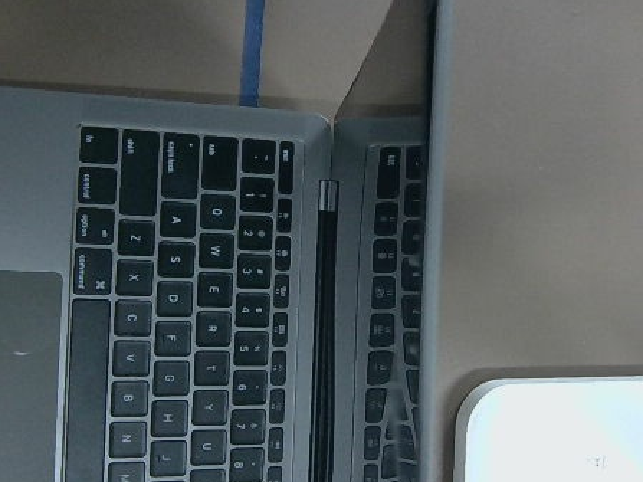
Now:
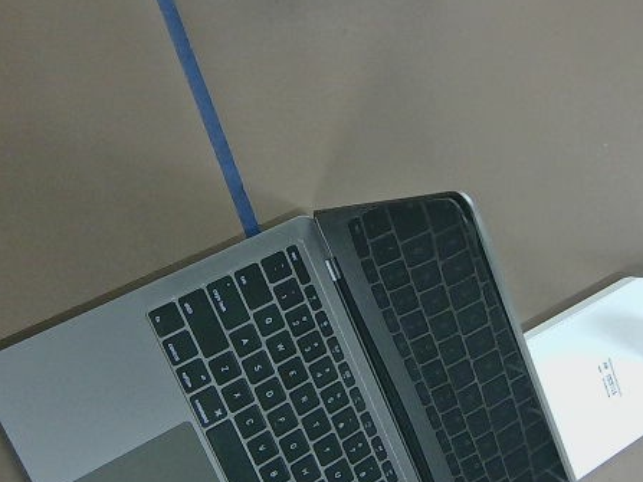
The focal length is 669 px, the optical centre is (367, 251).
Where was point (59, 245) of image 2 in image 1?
[20, 4]
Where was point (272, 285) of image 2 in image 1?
[242, 174]
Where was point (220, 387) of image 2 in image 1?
[118, 257]
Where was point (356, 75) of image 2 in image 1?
hidden
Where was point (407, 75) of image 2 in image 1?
[494, 27]
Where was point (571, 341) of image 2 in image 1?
[566, 415]
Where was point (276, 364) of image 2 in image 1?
[200, 268]
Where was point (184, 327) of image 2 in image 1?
[114, 165]
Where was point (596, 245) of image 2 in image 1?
[637, 321]
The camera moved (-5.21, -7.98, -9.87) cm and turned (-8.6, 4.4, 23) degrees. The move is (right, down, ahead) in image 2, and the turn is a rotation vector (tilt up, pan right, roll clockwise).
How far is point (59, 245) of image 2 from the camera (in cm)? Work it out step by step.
Match in image 1: (20, 4)
Lens distortion: small
Without the rotation = (20, 4) rotated by (8.6, -4.4, -23) degrees = (-167, 57)
Disparity in x = -167 - 59 = -226 px
Pixels from centre = -167 - 367 = -534 px
Depth = (focal length × move right - pixels from centre × move ahead) / disparity = (669 × (-5.21) - (-534) × (-9.87)) / (-226) = (-3485.49 - 5270.58) / (-226) = -8756.07 / (-226) = 38.7 cm
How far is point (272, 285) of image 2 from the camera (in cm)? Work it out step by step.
Match in image 1: (242, 174)
Lens distortion: small
Without the rotation = (242, 174) rotated by (8.6, -4.4, -23) degrees = (144, 139)
Disparity in y = 139 - 285 = -146 px
Pixels from centre = 139 - 251 = -112 px
Depth = (focal length × move down - pixels from centre × move ahead) / disparity = (669 × (-7.98) - (-112) × (-9.87)) / (-146) = (-5338.62 - 1105.44) / (-146) = -6444.06 / (-146) = 44.1 cm
